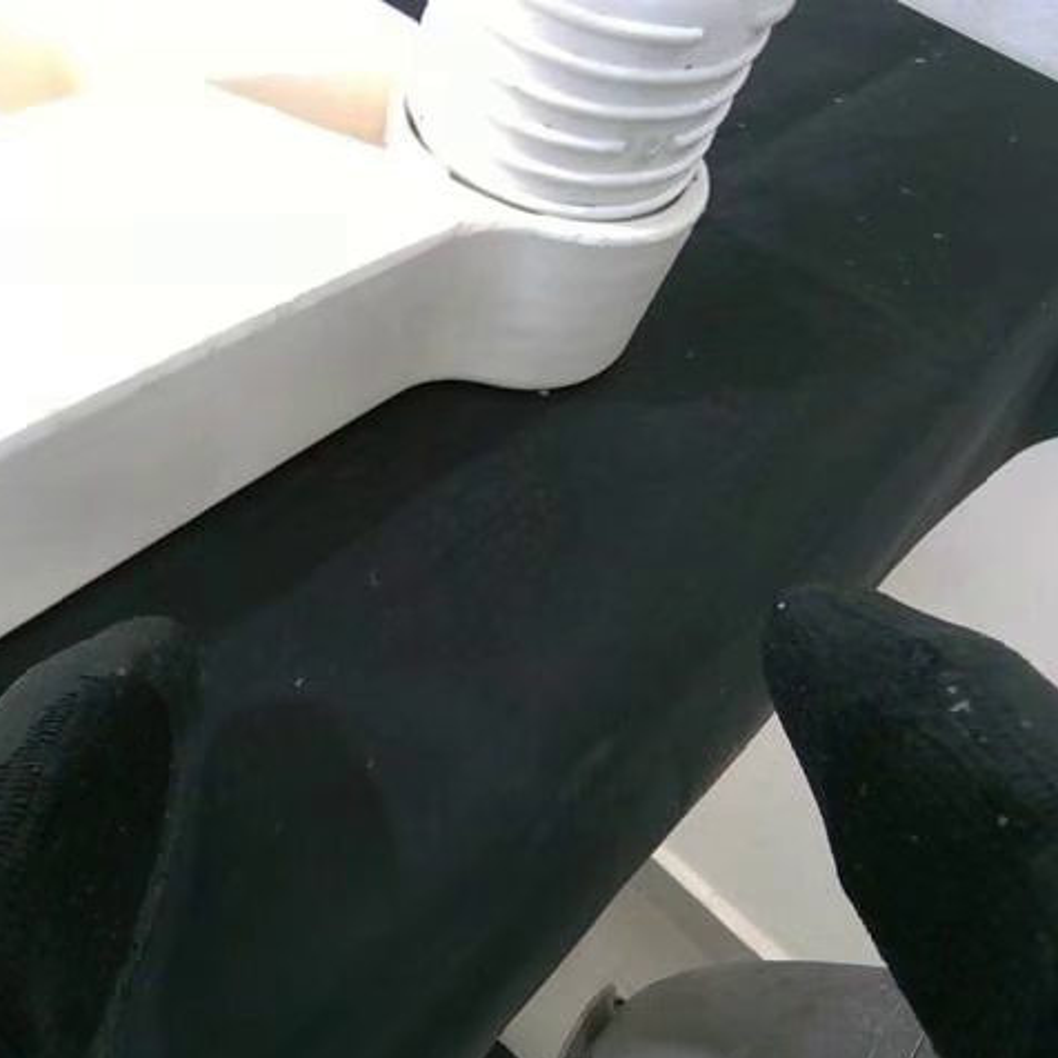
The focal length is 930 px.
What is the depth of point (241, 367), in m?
0.131
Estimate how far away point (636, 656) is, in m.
0.149
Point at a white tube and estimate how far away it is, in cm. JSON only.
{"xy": [579, 110], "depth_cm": 13.0}
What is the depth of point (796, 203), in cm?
24.1
